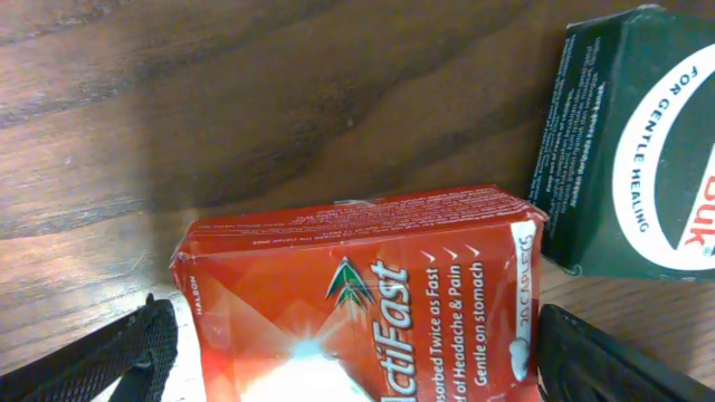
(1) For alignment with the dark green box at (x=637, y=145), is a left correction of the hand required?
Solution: No
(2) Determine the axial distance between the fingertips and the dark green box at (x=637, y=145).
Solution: 0.4 in
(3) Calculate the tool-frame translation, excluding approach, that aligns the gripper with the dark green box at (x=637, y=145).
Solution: Right 2.6 in, then up 1.9 in
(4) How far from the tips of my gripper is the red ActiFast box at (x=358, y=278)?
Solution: 0.9 in
